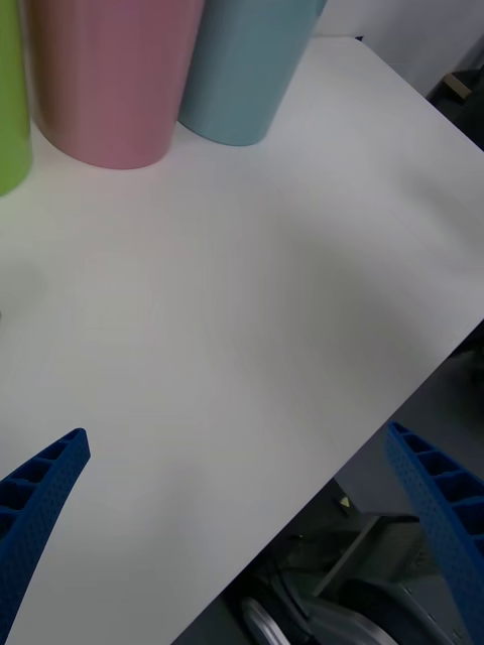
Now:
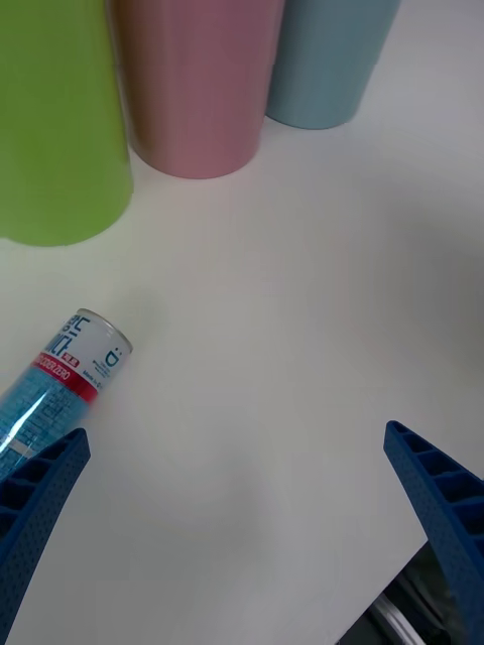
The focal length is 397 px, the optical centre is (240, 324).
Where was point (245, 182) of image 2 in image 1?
[153, 180]
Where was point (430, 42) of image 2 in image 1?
[334, 94]
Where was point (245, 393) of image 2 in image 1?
[128, 378]
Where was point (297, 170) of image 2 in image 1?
[205, 178]
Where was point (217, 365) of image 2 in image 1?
[101, 348]
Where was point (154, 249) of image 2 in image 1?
[48, 228]
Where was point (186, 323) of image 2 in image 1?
[72, 304]
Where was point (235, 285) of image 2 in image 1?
[130, 274]
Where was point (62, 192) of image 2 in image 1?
out of view
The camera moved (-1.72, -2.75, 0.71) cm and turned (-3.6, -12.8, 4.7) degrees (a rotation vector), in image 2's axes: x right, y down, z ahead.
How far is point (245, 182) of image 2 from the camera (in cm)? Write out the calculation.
Match in image 1: (153, 180)
Lens distortion: small
Corrected for the turn = (153, 180) rotated by (3.6, 12.8, -4.7) degrees = (230, 159)
Disparity in y = 159 - 182 = -23 px
Pixels from centre = 159 - 324 = -165 px
Depth = (focal length * move down - pixels from centre * move ahead) / disparity = (397 * (-2.75) - (-165) * 0.71) / (-23) = (-1091.75 - (-117.15)) / (-23) = -974.6 / (-23) = 42.4 cm
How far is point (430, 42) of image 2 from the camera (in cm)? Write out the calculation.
Match in image 1: (334, 94)
Lens distortion: small
Corrected for the turn = (334, 94) rotated by (3.6, 12.8, -4.7) degrees = (417, 27)
Disparity in y = 27 - 42 = -15 px
Pixels from centre = 27 - 324 = -297 px
Depth = (focal length * move down - pixels from centre * move ahead) / disparity = (397 * (-2.75) - (-297) * 0.71) / (-15) = (-1091.75 - (-210.87)) / (-15) = -880.88 / (-15) = 58.7 cm
